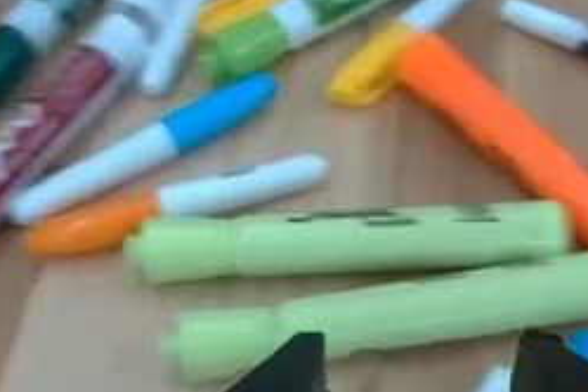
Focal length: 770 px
To reach the pale green marker at (x=440, y=234), which vertical direction in the picture must the orange marker at (x=447, y=81) travel? Format: JSON
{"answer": "down"}
Is the pale green marker at (x=440, y=234) thinner than 3 cm in width? Format: JSON
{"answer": true}
